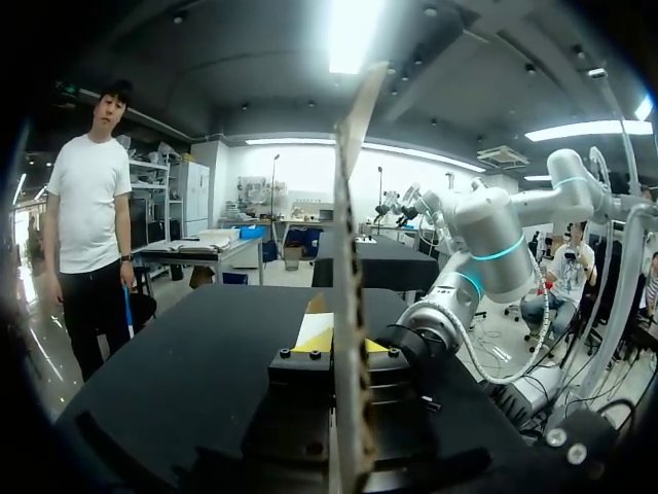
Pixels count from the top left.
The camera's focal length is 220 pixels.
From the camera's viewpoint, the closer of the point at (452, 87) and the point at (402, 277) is the point at (402, 277).
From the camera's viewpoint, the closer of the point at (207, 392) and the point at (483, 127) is the point at (207, 392).
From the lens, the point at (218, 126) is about 3.58 meters away.
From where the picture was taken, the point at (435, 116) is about 3.66 meters away.
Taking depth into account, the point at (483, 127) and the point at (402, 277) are 4.71 meters apart.
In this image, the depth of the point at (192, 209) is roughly 3.15 meters.
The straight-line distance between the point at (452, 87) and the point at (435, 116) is 1.25 meters.
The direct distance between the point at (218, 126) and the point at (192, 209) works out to 2.05 meters.
